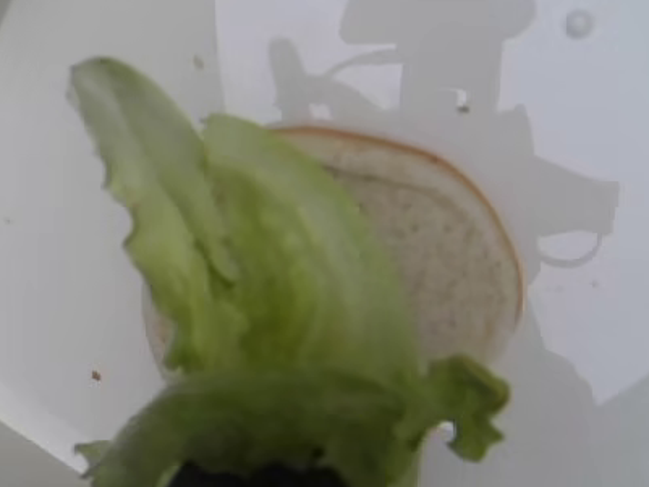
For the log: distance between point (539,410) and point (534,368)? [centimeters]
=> 1.1 centimeters
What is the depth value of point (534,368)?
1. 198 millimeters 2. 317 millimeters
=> 1. 198 millimeters
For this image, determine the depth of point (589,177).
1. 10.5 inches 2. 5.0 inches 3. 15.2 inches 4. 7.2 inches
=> 4. 7.2 inches
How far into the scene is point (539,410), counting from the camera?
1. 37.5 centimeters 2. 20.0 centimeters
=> 2. 20.0 centimeters
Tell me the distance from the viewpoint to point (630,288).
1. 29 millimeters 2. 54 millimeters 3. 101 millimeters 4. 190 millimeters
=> 4. 190 millimeters
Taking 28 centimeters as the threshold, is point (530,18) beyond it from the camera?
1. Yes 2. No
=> 2. No
